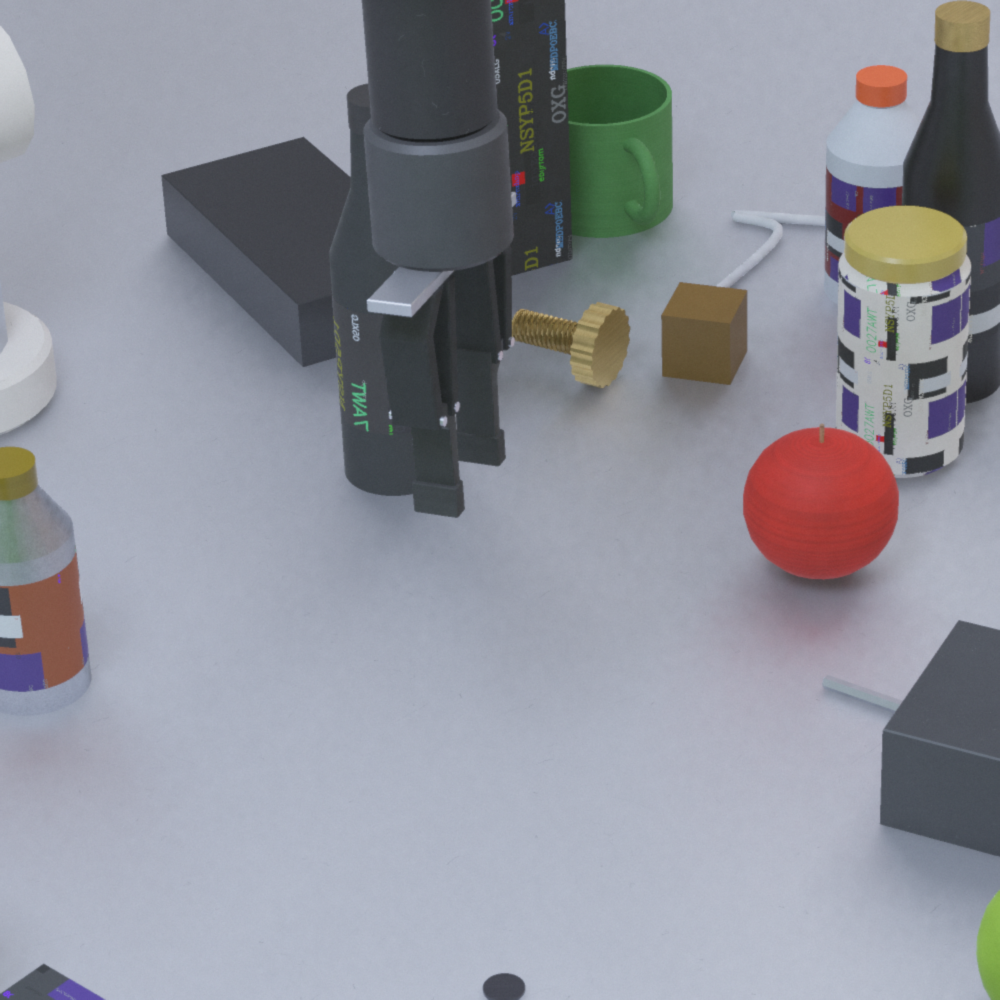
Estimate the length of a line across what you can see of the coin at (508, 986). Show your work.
Actual span ≈ 1.9 cm
Edges: (483, 986), (524, 986)
Apparent span = 524 − 483 = 41 px
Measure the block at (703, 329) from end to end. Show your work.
Actual span ≈ 5.5 cm
Edges: (698, 380), (709, 286)
Apparent span = √((709 − 698)² + (380 − 286)²) = 95 px
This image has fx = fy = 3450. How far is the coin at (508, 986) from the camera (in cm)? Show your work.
Depth = focal length × actual span ÷ apparent span = 3450 × 1.9 ÷ 41 = 159.9 cm
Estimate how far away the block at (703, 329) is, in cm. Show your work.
Depth = focal length × actual span ÷ apparent span = 3450 × 5.5 ÷ 95 = 199.7 cm
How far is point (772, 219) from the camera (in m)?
2.163
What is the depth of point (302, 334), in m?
2.027
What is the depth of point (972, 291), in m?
1.938
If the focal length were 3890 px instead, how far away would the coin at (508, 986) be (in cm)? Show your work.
Depth = focal length × actual span ÷ apparent span = 3890 × 1.9 ÷ 41 = 180.3 cm
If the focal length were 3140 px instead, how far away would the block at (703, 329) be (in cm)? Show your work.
Depth = focal length × actual span ÷ apparent span = 3140 × 5.5 ÷ 95 = 181.8 cm
